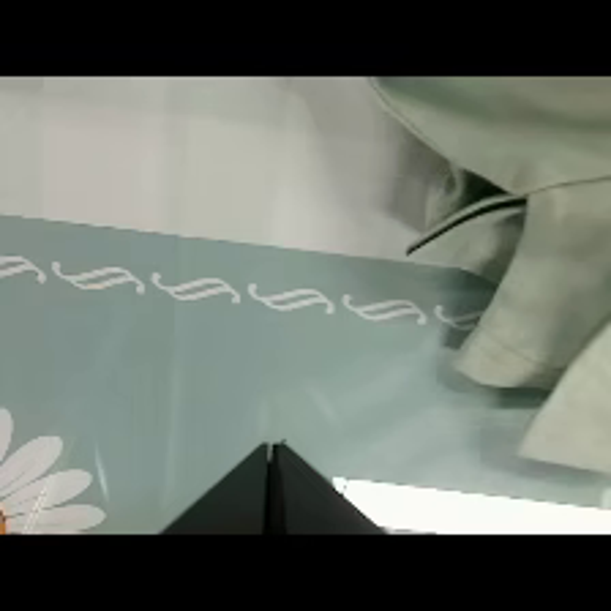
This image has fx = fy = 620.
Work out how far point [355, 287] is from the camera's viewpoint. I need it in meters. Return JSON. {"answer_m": 0.243}
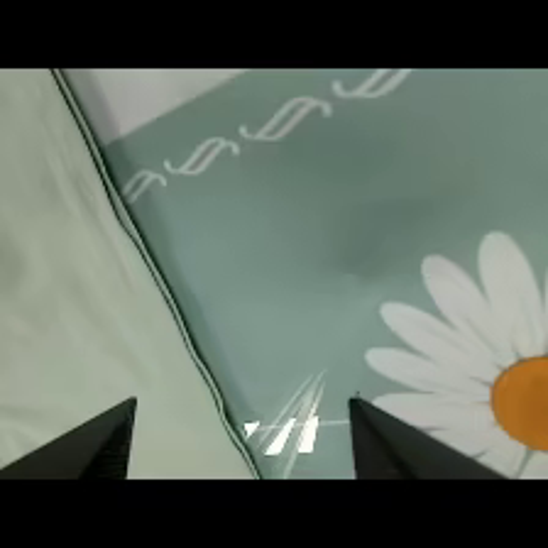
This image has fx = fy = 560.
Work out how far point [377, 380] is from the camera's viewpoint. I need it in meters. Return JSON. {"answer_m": 0.217}
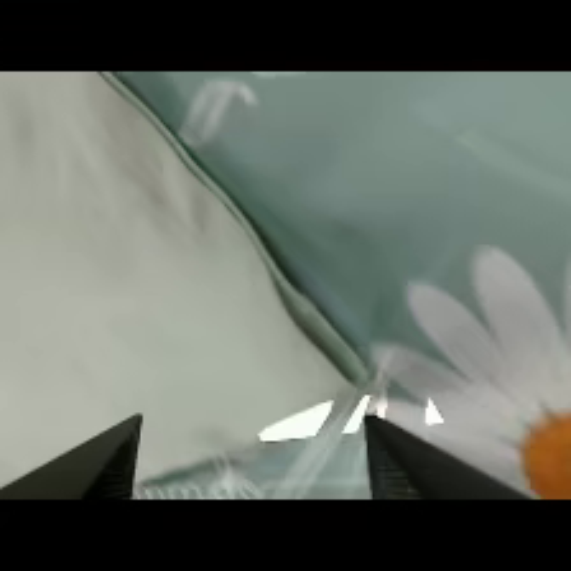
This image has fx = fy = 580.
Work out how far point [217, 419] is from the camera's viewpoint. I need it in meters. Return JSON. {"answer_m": 0.239}
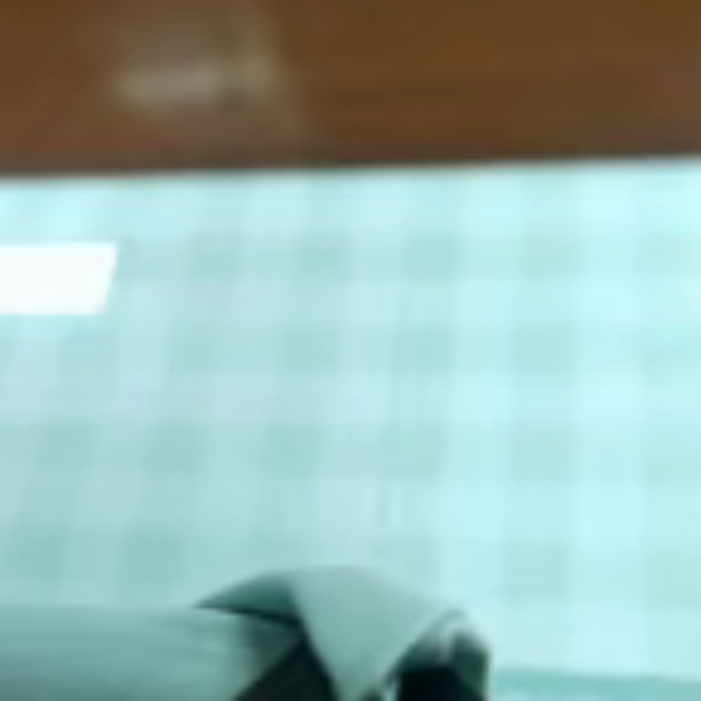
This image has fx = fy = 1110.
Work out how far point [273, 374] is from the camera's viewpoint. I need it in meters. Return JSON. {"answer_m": 0.720}
